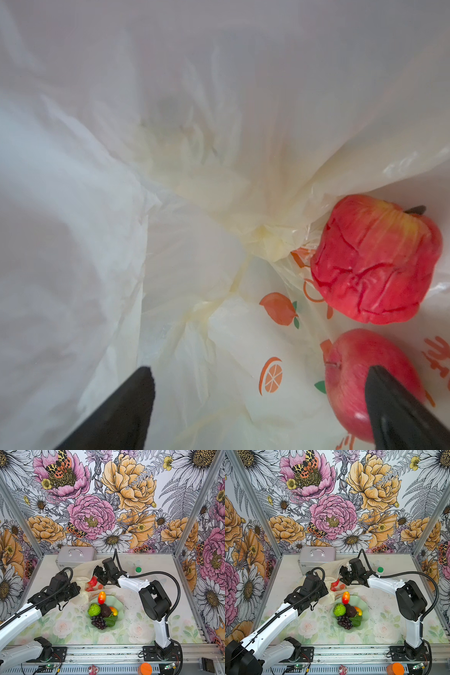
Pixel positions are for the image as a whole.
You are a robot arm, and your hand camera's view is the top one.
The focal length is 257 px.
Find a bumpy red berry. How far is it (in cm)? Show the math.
Position in the image: (376, 260)
Edge pixels: (350, 318), (398, 205)
Span in pixels = sqrt((398 - 350)^2 + (318 - 205)^2) = 123 px
Physical span ≈ 6.3 cm
Distance from the camera = focal length * physical span / span in pixels = 257 * 6.3 / 123 = 13.2 cm
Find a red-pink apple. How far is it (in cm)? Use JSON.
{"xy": [348, 372], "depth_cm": 16.5}
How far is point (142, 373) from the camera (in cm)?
8.8
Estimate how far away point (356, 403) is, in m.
0.156
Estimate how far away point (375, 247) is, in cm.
13.0
